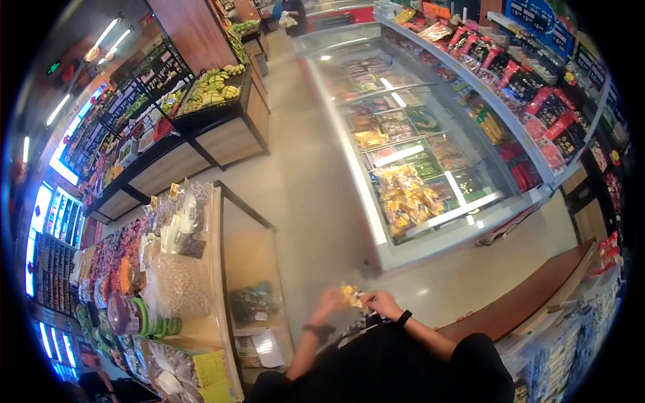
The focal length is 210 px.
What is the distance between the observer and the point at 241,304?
1.296 metres

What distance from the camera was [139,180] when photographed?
1884 millimetres

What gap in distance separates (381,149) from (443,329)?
1.312 meters

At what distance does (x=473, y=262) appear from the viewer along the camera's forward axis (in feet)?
4.720

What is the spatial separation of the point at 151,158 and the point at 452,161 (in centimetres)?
279.4

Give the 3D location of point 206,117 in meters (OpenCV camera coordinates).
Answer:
(-1.065, -0.773, 1.568)

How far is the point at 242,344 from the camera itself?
1074 mm

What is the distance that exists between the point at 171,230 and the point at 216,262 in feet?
0.908

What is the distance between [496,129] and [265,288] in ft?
5.847

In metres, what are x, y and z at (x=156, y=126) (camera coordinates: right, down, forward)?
(-1.818, -0.820, 1.594)

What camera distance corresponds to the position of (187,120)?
1488mm

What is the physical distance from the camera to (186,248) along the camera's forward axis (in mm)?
804

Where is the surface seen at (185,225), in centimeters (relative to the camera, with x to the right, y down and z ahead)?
(-63.7, 10.9, 80.7)

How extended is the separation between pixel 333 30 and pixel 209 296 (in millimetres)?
2729

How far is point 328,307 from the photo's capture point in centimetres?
54.1

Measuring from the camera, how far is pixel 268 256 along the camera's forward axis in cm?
160.4

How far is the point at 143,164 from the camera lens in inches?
67.82
